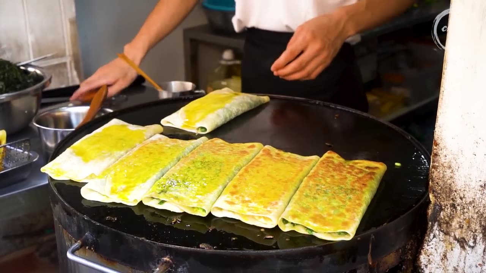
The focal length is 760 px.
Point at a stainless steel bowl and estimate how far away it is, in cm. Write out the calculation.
Location: (60, 124)
Endpoints: (39, 136), (109, 109)
Size in pixels = √((109 − 39)² + (136 − 109)²) = 75 px
Actual size ≈ 17.2 cm
Depth = focal length × actual size / size in pixels = 760 × 17.2 / 75 = 174.3 cm
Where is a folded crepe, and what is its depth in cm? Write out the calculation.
Location: (138, 170)
Endpoints: (89, 200), (206, 137)
Size in pixels = √((206 − 89)² + (200 − 137)²) = 133 px
Actual size ≈ 23.3 cm
Depth = focal length × actual size / size in pixels = 760 × 23.3 / 133 = 133.1 cm
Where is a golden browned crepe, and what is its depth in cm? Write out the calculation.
Location: (333, 198)
Endpoints: (284, 231), (381, 162)
Size in pixels = √((381 − 284)² + (231 − 162)²) = 119 px
Actual size ≈ 19.4 cm
Depth = focal length × actual size / size in pixels = 760 × 19.4 / 119 = 123.9 cm
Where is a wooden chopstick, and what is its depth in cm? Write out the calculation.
Location: (139, 70)
Endpoints: (118, 53), (161, 90)
Size in pixels = √((161 − 118)² + (90 − 53)²) = 57 px
Actual size ≈ 13.7 cm
Depth = focal length × actual size / size in pixels = 760 × 13.7 / 57 = 182.7 cm
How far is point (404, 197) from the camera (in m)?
1.270
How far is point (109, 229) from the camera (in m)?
1.186
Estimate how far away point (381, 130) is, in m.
1.508
